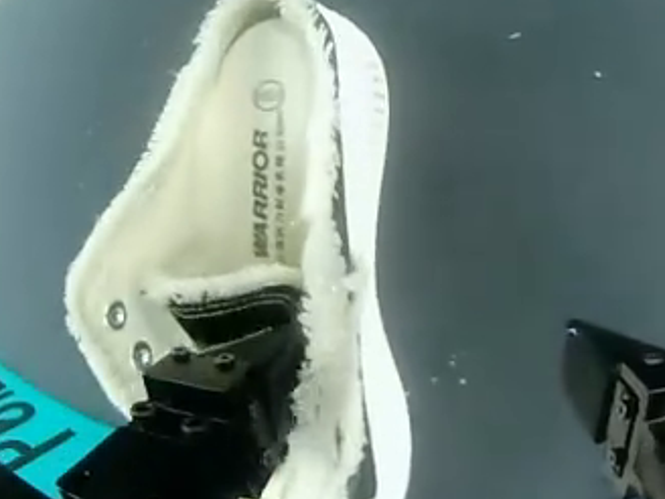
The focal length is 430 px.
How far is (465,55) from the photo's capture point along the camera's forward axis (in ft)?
0.510

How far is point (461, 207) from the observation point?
6.59 inches

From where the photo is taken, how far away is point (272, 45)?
0.143m

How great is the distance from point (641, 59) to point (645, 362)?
0.132 metres

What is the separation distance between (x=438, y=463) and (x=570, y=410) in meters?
0.070

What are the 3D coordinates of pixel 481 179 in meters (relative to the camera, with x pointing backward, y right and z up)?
(-0.162, 0.059, 0.028)

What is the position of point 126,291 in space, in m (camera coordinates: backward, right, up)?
(-0.118, -0.062, -0.014)

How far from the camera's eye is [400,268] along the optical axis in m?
0.181

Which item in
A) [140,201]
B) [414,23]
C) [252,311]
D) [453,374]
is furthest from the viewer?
[453,374]

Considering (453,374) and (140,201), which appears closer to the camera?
(140,201)

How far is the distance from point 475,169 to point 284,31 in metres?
0.092

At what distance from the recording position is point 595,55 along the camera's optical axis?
0.444 ft

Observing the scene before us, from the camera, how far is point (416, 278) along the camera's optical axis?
0.179 m

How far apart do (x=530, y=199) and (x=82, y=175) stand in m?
0.269

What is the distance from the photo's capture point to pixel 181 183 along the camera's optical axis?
14.7cm

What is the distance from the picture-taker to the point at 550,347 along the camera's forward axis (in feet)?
0.538

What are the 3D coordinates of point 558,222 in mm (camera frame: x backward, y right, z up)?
(-154, 89, 9)

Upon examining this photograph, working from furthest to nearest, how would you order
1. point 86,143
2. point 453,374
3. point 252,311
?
point 86,143 → point 453,374 → point 252,311

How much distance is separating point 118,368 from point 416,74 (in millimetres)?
156

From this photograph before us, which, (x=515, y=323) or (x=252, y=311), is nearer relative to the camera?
(x=252, y=311)

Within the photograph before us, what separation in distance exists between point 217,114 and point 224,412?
0.113m

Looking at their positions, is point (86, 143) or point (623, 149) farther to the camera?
point (86, 143)

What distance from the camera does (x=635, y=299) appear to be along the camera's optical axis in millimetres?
147
